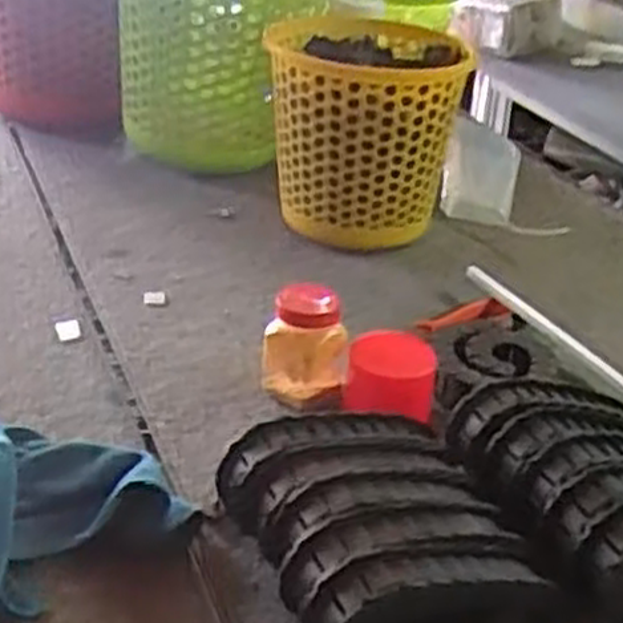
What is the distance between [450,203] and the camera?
3.514ft

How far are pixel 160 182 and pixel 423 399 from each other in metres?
0.488

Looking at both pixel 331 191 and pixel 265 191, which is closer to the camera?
pixel 331 191

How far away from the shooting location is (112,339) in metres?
0.824

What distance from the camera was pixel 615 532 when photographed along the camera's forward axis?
554 mm

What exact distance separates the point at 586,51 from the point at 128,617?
5.727ft

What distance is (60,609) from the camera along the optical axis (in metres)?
0.564

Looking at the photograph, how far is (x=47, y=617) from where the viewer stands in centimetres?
55.9

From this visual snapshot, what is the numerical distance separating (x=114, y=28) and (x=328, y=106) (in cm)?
30.4

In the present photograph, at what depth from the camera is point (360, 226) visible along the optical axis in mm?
952

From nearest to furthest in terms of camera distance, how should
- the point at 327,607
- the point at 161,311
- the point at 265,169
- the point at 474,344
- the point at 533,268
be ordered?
the point at 327,607 → the point at 474,344 → the point at 161,311 → the point at 533,268 → the point at 265,169

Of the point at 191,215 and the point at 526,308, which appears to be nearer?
the point at 526,308

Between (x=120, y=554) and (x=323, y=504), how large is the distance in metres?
0.133

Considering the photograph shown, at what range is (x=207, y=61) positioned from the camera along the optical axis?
3.438 feet

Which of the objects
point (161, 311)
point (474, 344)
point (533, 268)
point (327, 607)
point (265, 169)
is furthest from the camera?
point (265, 169)

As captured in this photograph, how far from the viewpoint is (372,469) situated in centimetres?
59.0

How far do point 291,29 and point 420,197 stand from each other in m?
0.198

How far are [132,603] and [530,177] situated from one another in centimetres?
74.7

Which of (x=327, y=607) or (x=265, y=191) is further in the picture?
(x=265, y=191)

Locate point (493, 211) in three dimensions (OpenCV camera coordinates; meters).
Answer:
(0.191, -0.105, 1.065)

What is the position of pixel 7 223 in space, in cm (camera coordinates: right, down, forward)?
(-29.0, -8.4, 99.4)

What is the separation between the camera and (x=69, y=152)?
121.8cm

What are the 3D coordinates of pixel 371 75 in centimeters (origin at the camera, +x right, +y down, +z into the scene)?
(5.1, -20.2, 86.8)
